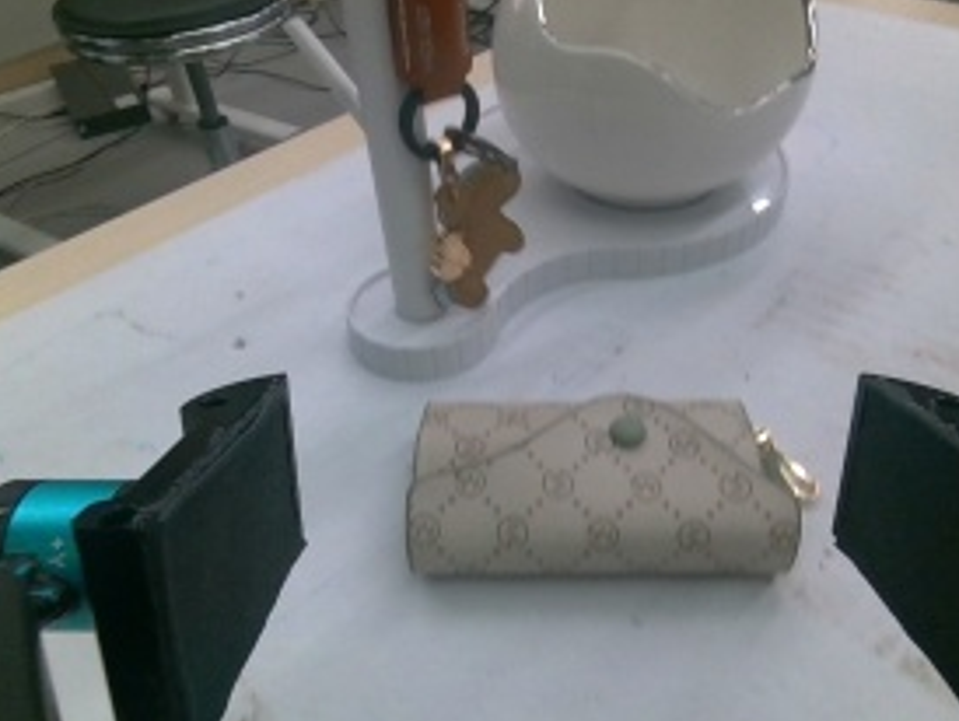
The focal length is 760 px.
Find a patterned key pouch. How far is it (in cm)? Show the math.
Location: (600, 495)
Edges: (610, 397), (610, 572)
Span in pixels = 572 - 397 = 175 px
True span ≈ 5.2 cm
Distance from the camera = focal length * true span / span in pixels = 760 * 5.2 / 175 = 22.6 cm
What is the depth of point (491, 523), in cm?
21.1
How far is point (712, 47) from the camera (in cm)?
34.9
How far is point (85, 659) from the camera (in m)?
0.21
